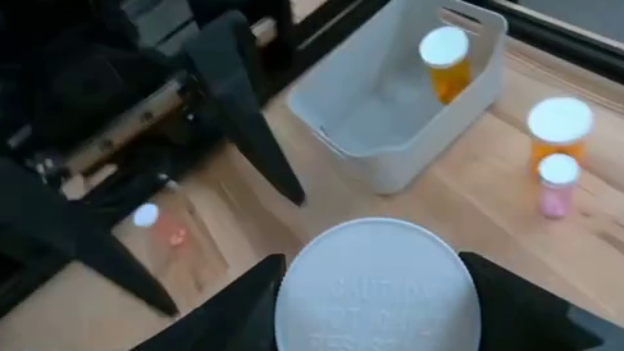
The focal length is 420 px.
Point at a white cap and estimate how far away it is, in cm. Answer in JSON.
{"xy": [445, 44], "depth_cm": 40.2}
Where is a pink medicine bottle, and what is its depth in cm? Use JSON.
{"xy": [558, 168], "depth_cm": 30.7}
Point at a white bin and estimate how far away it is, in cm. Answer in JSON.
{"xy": [370, 109], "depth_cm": 48.4}
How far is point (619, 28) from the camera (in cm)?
146.0
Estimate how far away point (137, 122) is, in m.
0.162
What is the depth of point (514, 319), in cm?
7.7
